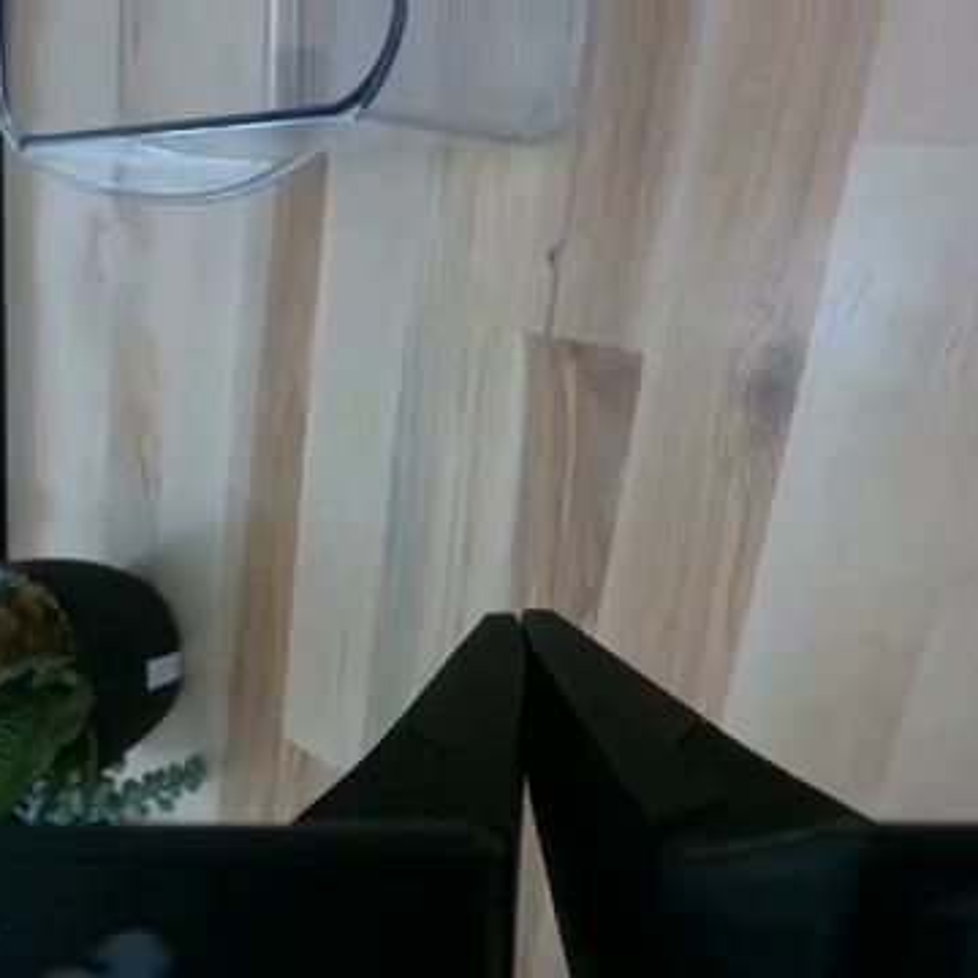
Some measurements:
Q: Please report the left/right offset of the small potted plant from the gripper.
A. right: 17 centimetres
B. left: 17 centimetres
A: B
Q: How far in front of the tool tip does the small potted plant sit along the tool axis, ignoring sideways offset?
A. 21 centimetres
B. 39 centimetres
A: A
